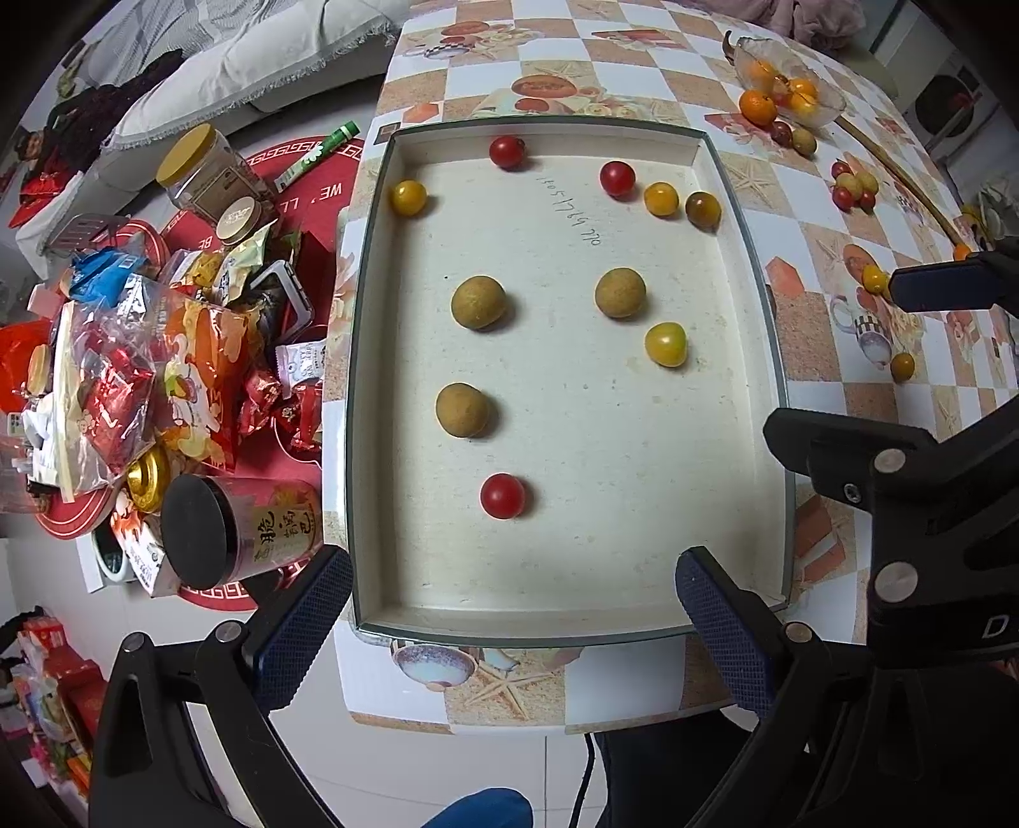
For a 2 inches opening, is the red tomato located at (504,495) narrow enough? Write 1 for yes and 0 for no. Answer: 1
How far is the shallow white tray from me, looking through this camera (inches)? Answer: about 7.4 inches
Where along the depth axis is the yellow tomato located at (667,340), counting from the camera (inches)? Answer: about 7.0 inches
